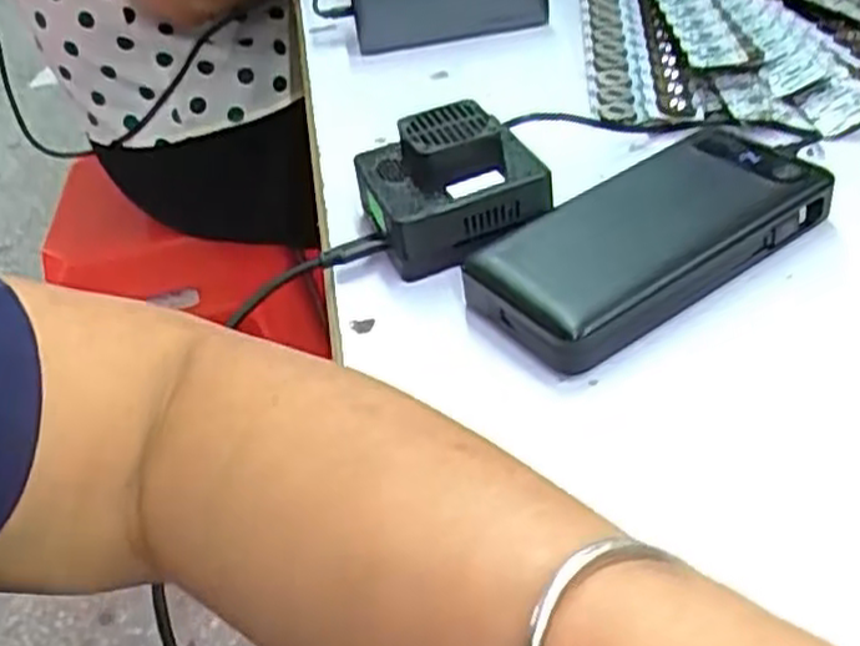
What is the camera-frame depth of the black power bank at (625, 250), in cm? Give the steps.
Edge pixels: (501, 329), (807, 161)
True span across the view ≈ 15.2 cm
Span in the image = √((807 − 501)² + (329 − 161)²) = 349 px
Focal length ≈ 900 px
Depth = focal length × true span / span in the image = 900 × 15.2 / 349 = 39.2 cm
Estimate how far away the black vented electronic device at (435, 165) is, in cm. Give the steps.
Edge pixels: (390, 258), (546, 166)
True span across the view ≈ 8.7 cm
Span in the image = √((546 − 390)² + (258 − 166)²) = 181 px
Depth = focal length × true span / span in the image = 900 × 8.7 / 181 = 43.3 cm
